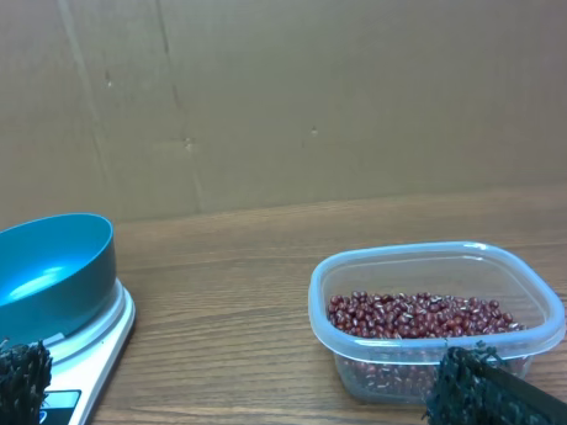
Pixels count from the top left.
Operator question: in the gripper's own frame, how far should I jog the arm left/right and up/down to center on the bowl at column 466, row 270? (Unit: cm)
You'd move 17.9 cm to the right and 10.2 cm down.
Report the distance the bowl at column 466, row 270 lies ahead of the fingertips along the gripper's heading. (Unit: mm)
209 mm.
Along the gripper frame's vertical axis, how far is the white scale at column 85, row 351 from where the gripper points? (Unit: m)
Shift 0.181 m down.
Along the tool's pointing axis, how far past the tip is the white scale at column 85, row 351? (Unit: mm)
199 mm from the fingertips.
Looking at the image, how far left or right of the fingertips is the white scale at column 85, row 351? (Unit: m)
0.142 m to the left, roughly.
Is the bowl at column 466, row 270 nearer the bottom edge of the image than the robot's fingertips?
No.
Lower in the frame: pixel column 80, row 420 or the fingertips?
In the frame, pixel column 80, row 420 appears lower than the fingertips.
